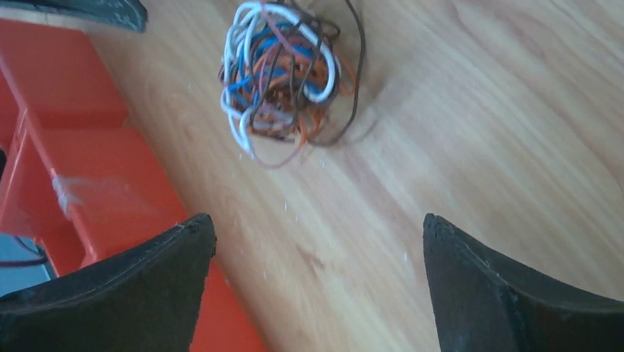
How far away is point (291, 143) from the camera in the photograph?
0.238m

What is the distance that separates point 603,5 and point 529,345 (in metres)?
0.136

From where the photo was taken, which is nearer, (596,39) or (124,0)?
(596,39)

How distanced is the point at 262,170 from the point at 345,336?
0.373 ft

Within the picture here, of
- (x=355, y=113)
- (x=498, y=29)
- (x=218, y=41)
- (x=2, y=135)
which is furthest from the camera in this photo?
(x=2, y=135)

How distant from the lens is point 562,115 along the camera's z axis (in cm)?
15.1

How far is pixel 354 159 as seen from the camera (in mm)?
213

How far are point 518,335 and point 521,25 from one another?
0.436ft

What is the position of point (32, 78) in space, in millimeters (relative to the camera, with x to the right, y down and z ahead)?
(-205, -72, 300)

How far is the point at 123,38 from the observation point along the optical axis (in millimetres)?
337

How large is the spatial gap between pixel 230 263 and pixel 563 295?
0.246 meters

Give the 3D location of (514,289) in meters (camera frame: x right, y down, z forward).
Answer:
(0.040, 0.022, 0.076)

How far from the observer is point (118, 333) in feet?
0.282

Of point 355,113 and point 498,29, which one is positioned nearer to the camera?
point 498,29

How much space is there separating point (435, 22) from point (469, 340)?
0.138 metres

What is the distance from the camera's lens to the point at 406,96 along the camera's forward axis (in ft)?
0.624

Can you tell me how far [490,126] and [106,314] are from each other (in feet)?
0.509

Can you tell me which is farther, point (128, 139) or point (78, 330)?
point (128, 139)

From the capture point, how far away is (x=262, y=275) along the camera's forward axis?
27.0 cm

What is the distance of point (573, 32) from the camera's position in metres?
0.145

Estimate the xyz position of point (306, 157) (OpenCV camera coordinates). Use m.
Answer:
(-0.003, -0.011, 0.233)

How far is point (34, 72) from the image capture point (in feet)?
1.002

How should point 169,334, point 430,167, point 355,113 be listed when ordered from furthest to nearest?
point 355,113
point 430,167
point 169,334
